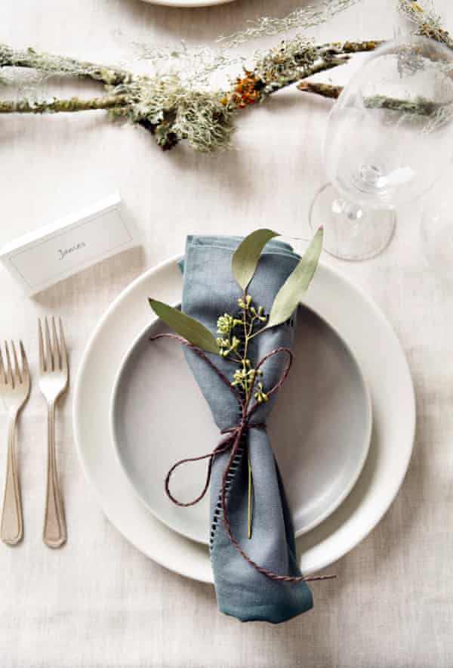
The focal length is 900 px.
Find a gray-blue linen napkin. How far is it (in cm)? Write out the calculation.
Pixel: (223, 406)
Opposite edges: (226, 236), (263, 620)
Span in pixels = sqrt((263 - 226)**2 + (620 - 236)**2) = 386 px
Real span ~ 29.5 cm
Distance from the camera = focal length * real span / span in pixels = 900 * 29.5 / 386 = 68.8 cm
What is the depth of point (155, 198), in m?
0.802
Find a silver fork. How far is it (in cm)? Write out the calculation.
Pixel: (51, 395)
Opposite edges: (53, 318), (53, 545)
Span in pixels = 545 - 318 = 227 px
Real span ~ 19.5 cm
Distance from the camera = focal length * real span / span in pixels = 900 * 19.5 / 227 = 77.3 cm
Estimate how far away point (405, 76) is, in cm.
66.0
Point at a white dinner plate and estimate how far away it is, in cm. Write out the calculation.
Pixel: (372, 367)
Opposite edges: (76, 425), (414, 419)
Span in pixels = sqrt((414 - 76)**2 + (425 - 419)**2) = 338 px
Real span ~ 27.9 cm
Distance from the camera = focal length * real span / span in pixels = 900 * 27.9 / 338 = 74.3 cm
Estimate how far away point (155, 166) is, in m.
0.805
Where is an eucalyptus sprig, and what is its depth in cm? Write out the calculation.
Pixel: (246, 320)
Opposite edges: (248, 536), (271, 230)
Span in pixels = sqrt((271 - 248)**2 + (536 - 230)**2) = 307 px
Real span ~ 23.4 cm
Distance from the camera = focal length * real span / span in pixels = 900 * 23.4 / 307 = 68.6 cm
